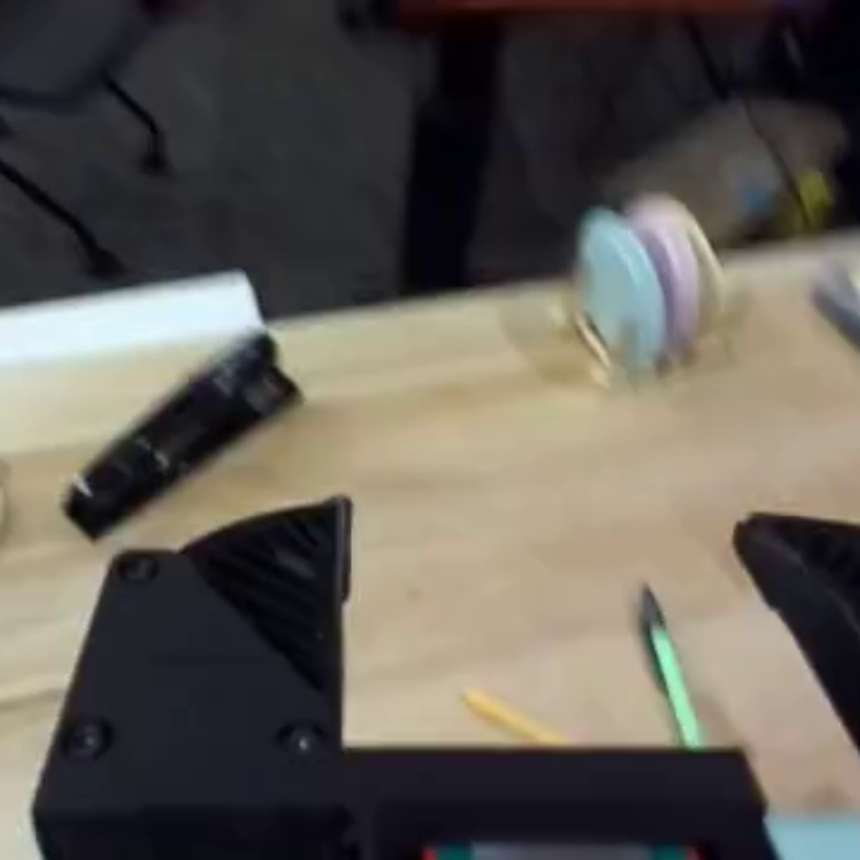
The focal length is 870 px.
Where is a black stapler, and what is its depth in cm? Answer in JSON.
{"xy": [182, 431], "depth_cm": 58.8}
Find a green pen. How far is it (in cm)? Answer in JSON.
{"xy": [670, 670], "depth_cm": 50.8}
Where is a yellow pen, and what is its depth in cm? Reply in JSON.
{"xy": [505, 715], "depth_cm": 49.5}
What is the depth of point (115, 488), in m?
0.56
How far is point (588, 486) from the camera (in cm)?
58.9
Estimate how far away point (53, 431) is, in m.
0.61
